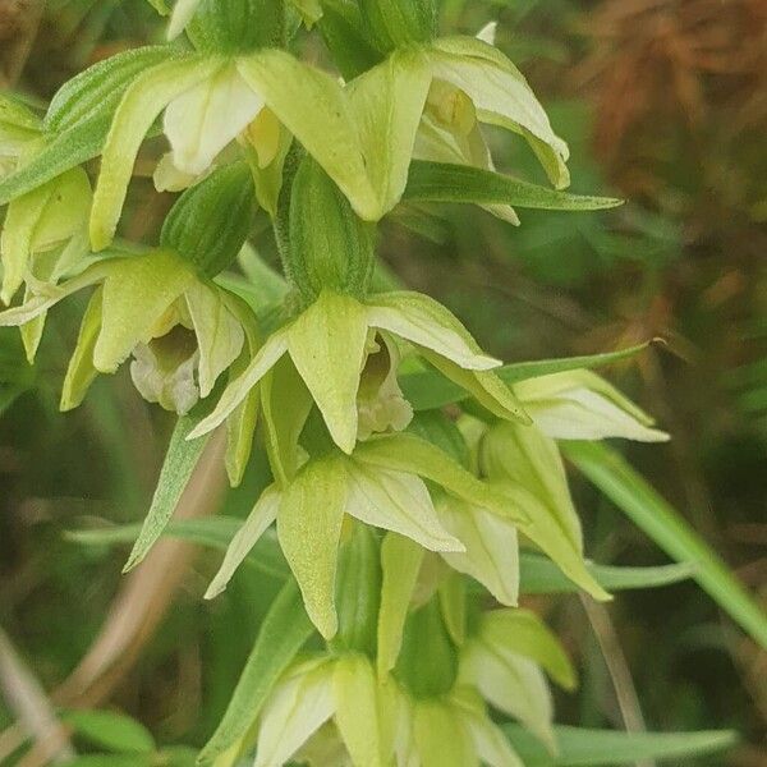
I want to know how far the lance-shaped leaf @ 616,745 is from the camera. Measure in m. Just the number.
0.193
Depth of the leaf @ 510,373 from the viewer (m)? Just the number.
0.167
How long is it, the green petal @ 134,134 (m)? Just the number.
0.015
